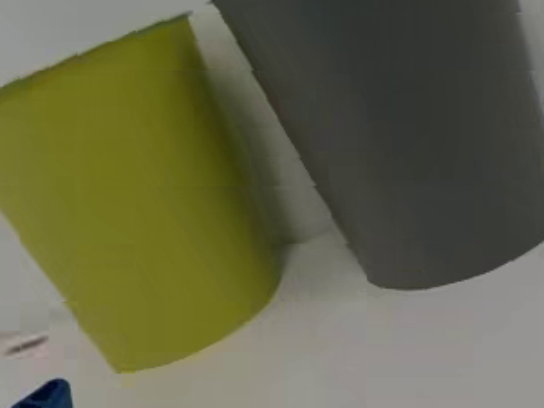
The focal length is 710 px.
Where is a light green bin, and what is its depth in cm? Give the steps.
Location: (132, 204)
Edges: (62, 64), (208, 346)
Span in pixels = sqrt((208 - 62)^2 + (346 - 64)^2) = 318 px
Physical span ≈ 22.7 cm
Depth = focal length * physical span / span in pixels = 710 * 22.7 / 318 = 50.7 cm
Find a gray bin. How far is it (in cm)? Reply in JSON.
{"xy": [420, 94], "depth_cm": 42.2}
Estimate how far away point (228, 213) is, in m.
0.54
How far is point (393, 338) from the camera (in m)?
0.43
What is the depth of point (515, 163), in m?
0.46
